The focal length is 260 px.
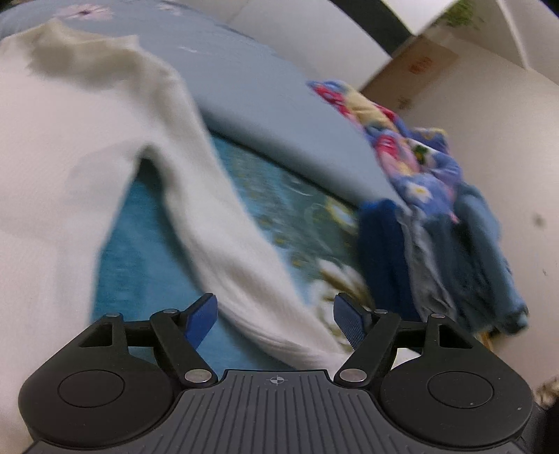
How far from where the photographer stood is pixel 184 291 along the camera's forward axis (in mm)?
147

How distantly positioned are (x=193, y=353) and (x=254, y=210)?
0.17 metres

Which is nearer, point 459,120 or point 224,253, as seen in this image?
point 224,253

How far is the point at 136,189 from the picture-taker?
164 mm

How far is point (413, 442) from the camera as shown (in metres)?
0.04

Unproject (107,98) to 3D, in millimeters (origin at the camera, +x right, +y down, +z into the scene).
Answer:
(-164, -136, 185)

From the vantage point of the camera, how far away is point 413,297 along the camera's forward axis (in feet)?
0.86

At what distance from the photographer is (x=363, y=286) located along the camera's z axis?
27.0 cm

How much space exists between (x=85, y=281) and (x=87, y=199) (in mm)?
49

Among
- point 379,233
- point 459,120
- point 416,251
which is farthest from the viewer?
point 459,120

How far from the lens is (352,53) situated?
55.38 inches

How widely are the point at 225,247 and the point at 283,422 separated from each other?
129 mm

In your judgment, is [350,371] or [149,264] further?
[149,264]

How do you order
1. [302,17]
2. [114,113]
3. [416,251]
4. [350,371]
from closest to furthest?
1. [350,371]
2. [114,113]
3. [416,251]
4. [302,17]

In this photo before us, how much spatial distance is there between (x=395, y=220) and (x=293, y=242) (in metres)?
0.15

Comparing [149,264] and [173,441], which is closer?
[173,441]

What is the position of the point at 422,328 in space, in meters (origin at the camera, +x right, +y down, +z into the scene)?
(0.057, 0.035, 0.087)

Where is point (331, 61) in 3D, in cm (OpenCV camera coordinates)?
(36.6, -121.0, 145.6)

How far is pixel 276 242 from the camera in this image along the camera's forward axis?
22.1cm

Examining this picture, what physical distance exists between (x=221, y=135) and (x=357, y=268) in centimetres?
21.1

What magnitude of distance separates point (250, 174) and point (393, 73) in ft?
11.21

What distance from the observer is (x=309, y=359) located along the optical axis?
0.15 metres

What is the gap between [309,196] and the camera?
304mm
